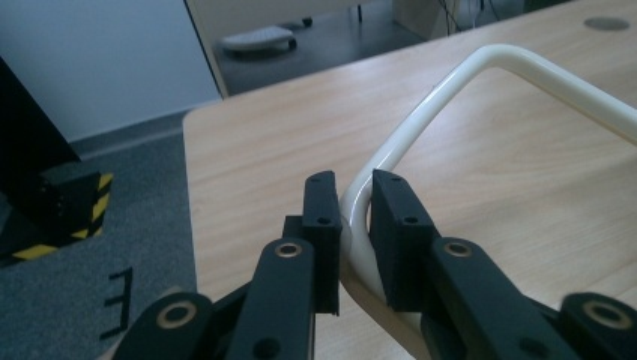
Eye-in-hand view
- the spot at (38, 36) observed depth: 106.5 centimetres
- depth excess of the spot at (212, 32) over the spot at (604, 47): 89.9 centimetres
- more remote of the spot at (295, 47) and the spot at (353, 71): The spot at (295, 47)
